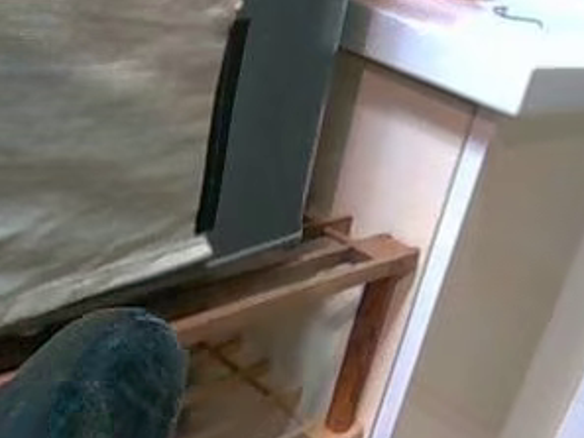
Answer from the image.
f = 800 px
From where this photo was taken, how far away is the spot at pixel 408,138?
Around 0.613m

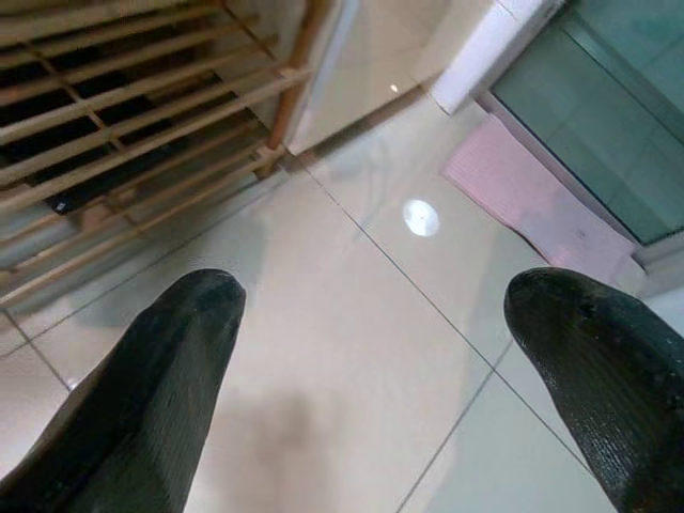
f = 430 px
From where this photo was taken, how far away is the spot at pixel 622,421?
Around 0.067m

